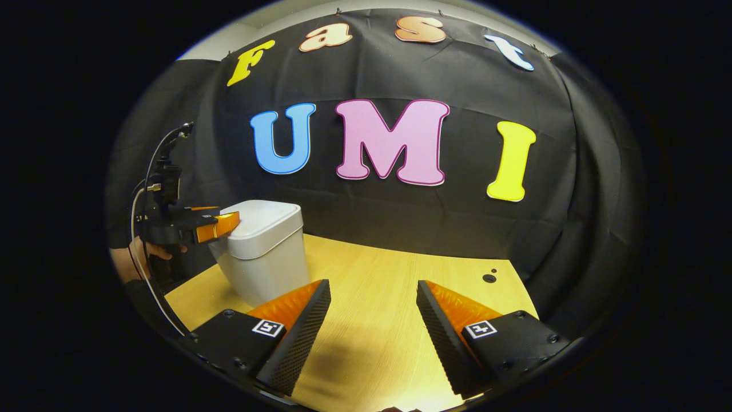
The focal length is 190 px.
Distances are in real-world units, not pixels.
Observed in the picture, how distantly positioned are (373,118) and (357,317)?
0.668 meters

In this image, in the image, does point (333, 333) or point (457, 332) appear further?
point (333, 333)

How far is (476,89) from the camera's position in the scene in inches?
15.44

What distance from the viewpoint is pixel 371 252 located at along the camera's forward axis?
736 mm

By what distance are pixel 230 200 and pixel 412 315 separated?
1056 millimetres

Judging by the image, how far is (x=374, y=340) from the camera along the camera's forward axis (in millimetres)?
340

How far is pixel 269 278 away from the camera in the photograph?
31.7 cm

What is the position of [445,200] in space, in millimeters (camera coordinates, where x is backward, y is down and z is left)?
(-589, -46, -259)

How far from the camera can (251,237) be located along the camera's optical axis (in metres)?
0.275

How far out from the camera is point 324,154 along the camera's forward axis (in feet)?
1.999

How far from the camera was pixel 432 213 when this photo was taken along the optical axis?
62.6cm

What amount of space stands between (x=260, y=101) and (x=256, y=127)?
0.135 m

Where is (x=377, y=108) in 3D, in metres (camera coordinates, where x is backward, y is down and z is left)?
(-0.496, -0.377, -0.023)

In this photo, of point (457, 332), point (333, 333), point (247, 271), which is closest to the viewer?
point (457, 332)

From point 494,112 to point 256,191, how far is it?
3.430ft

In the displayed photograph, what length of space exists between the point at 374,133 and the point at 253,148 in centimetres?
53.3

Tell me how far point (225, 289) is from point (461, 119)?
3.433 feet

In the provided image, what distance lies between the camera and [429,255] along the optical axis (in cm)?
72.1

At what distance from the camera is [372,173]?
0.603 m

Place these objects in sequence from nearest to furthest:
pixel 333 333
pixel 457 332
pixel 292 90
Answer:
1. pixel 457 332
2. pixel 333 333
3. pixel 292 90

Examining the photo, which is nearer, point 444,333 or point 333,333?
point 444,333

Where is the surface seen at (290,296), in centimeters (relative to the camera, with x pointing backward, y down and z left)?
(-10.9, 6.8, 5.7)

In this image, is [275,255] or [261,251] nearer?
[261,251]
